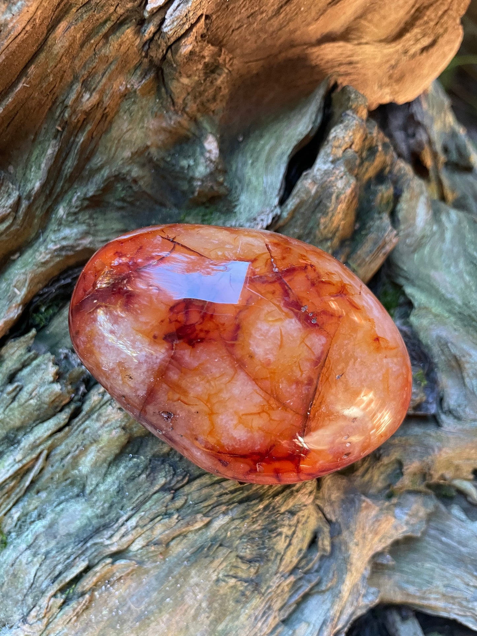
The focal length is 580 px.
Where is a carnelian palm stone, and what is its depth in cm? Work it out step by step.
Location: (242, 348)
Edges: (77, 285), (405, 412)
Span in pixels = sqrt((405 - 77)^2 + (412 - 285)^2) = 352 px
Real span: about 6.5 cm
Distance from the camera = focal length * real span / span in pixels = 580 * 6.5 / 352 = 10.7 cm
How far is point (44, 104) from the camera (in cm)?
12.1
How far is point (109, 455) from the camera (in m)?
0.125
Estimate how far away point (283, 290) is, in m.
0.107
